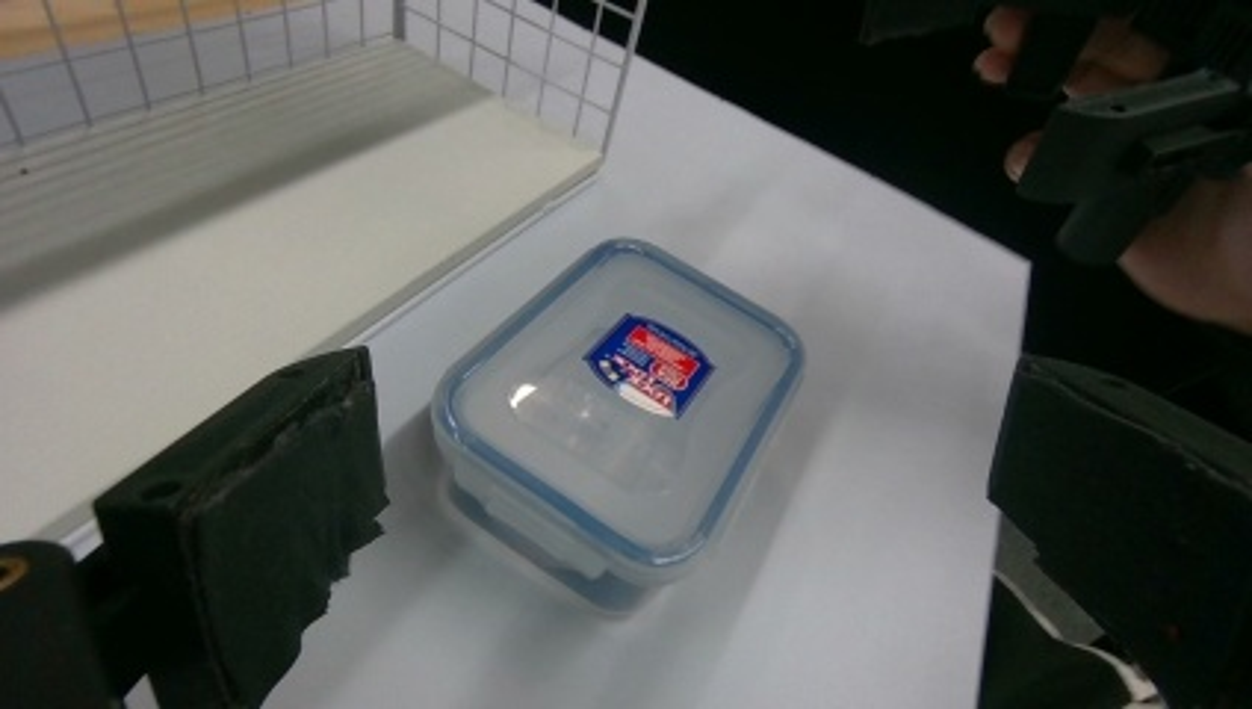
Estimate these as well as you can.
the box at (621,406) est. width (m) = 0.094
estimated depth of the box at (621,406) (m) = 0.199
